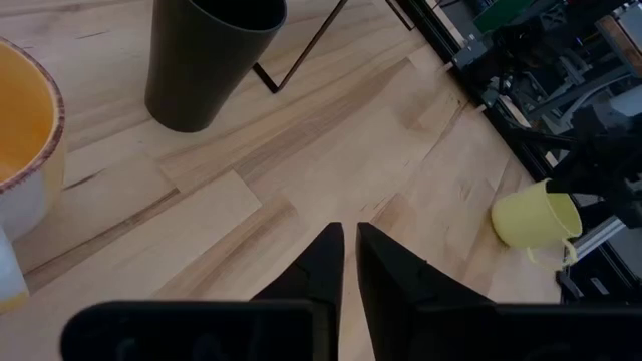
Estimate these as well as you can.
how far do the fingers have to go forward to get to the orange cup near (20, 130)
around 7 cm

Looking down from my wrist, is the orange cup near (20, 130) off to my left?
yes

